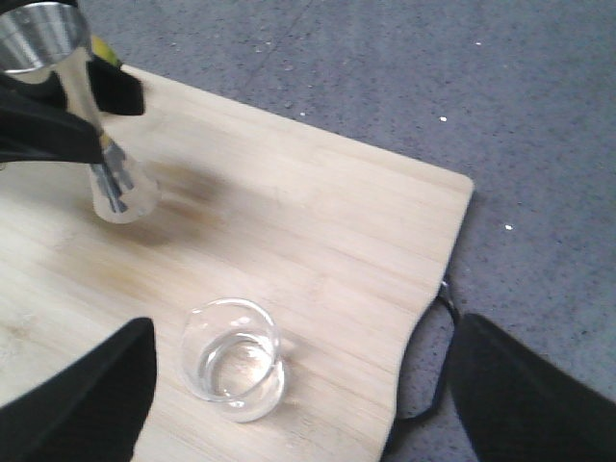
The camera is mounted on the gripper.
Q: Move the jaws to point at the jigger: how far each way? No need to be exact.
A: 12 cm to the left, 7 cm up
Q: Question for the scene: gripper goes 8 cm ahead in its facing direction — is the jigger still beyond it?
A: yep
